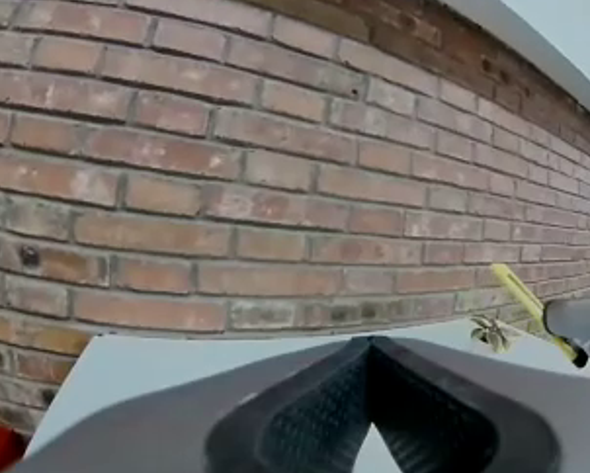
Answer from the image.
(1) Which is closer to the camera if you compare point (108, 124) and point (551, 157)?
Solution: point (108, 124)
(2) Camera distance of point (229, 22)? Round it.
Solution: Roughly 15 inches.
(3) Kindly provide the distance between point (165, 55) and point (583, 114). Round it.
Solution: 50 inches or so.
